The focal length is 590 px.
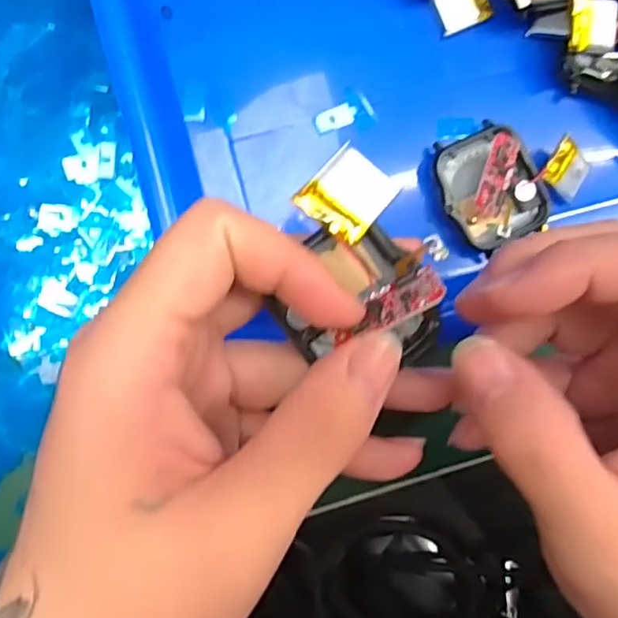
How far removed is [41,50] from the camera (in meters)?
0.218

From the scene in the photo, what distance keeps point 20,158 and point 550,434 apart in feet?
0.667

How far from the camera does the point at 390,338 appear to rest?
0.470 ft

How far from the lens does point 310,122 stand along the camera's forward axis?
0.230m

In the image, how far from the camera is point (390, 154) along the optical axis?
230mm

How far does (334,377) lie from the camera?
0.458 feet

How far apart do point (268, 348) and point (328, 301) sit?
3.4 cm

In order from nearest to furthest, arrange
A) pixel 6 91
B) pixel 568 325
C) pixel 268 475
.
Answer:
pixel 268 475, pixel 568 325, pixel 6 91

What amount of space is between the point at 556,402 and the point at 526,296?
0.026 m

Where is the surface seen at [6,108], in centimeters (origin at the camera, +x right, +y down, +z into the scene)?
(-11.7, -7.8, 21.6)

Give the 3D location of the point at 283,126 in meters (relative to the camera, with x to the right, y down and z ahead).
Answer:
(-0.010, -0.073, 0.229)

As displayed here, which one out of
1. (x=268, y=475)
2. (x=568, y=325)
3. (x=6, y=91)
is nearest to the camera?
(x=268, y=475)

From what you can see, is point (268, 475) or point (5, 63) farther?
point (5, 63)

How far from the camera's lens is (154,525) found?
0.408 ft

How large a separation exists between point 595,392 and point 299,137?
0.137m

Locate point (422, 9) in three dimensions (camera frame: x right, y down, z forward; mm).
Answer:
(46, -122, 233)

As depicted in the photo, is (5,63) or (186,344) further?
(5,63)

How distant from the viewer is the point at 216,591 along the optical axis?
0.122 metres

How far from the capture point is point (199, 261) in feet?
0.434

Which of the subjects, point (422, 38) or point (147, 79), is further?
point (422, 38)

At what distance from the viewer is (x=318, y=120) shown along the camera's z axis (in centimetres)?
23.0

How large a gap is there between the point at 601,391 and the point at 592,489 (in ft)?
0.180

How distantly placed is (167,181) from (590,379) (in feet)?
0.500
